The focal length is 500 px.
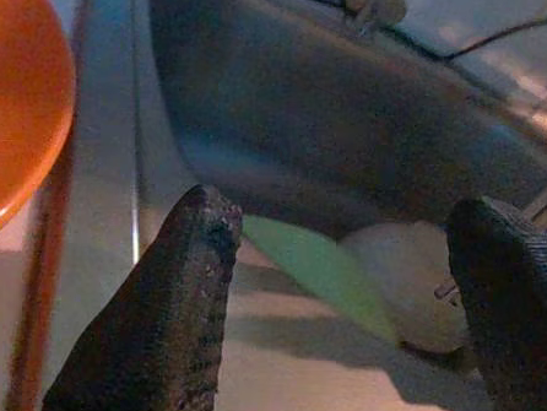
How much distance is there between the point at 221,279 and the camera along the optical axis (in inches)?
3.22

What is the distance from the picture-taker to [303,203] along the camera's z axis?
0.52m

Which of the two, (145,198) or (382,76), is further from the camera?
(382,76)

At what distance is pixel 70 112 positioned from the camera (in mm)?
160

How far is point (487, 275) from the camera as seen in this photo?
81mm

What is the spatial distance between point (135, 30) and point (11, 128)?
13.1cm

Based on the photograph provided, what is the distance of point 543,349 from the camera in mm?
65

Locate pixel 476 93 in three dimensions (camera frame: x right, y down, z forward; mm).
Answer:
(232, -126, 546)

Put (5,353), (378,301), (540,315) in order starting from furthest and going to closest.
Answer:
(378,301), (5,353), (540,315)

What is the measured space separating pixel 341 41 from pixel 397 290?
234mm

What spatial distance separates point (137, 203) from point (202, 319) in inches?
3.87

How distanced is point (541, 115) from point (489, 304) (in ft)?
2.37

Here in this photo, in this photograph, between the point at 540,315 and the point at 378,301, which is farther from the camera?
the point at 378,301

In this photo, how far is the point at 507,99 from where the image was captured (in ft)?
2.15

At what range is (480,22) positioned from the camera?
572 mm

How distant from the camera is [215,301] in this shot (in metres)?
0.08

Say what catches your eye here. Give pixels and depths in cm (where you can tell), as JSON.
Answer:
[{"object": "pale rounded dish", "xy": [420, 282]}, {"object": "green plate", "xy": [309, 264], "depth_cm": 44.8}]

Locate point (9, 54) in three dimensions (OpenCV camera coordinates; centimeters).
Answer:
(-8.5, -4.9, 16.2)
